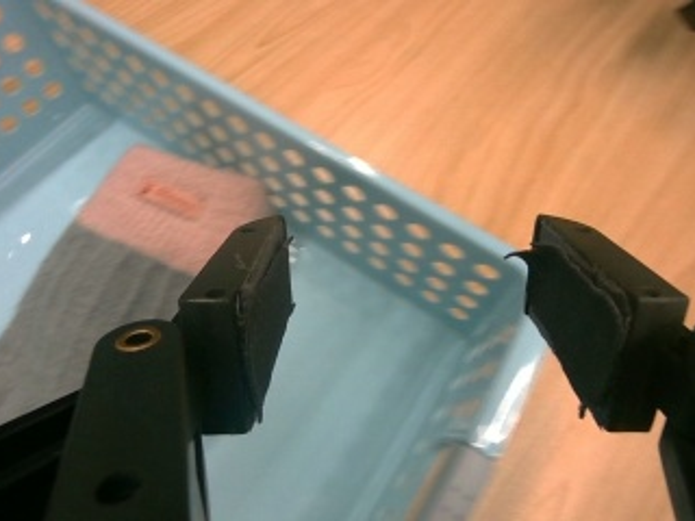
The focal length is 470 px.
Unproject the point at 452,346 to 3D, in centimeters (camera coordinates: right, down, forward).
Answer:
(5.3, 4.3, 23.2)

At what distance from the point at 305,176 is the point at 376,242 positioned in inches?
1.66

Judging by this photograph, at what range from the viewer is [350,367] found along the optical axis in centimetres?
23.1

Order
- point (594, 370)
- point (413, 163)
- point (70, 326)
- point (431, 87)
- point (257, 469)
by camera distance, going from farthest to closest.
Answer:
point (431, 87) → point (413, 163) → point (70, 326) → point (257, 469) → point (594, 370)

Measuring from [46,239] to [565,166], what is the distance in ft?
0.973

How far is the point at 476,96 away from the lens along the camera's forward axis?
0.299m

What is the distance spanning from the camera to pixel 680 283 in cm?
24.5

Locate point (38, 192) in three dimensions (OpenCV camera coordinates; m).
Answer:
(-0.173, -0.038, 0.274)

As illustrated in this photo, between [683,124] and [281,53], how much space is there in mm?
266

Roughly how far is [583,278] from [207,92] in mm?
169

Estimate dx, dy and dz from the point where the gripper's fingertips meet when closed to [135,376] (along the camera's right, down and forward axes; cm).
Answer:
(-4.0, 2.0, -4.2)

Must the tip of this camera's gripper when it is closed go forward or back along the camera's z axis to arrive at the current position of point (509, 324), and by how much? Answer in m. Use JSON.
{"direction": "forward", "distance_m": 0.059}

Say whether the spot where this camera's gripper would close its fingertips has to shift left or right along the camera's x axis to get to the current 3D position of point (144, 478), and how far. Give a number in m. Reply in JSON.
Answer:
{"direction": "left", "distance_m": 0.033}

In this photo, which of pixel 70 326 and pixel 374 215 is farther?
pixel 70 326

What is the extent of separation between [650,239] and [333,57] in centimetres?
22.7

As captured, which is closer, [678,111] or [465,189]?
[465,189]

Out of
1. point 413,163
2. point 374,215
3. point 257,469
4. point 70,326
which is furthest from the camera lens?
point 413,163

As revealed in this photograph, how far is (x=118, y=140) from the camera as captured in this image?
0.939 feet

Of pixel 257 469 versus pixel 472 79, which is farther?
pixel 472 79

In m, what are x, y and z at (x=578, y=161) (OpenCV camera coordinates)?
(0.141, -0.060, 0.278)

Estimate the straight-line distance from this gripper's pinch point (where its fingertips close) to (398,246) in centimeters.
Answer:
9.5

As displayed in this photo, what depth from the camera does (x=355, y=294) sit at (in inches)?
9.64

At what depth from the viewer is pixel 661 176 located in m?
0.272

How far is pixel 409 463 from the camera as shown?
0.196m

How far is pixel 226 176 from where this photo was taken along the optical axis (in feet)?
0.792

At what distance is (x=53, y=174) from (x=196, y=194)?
0.101 meters

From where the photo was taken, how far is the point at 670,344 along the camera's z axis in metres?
0.070
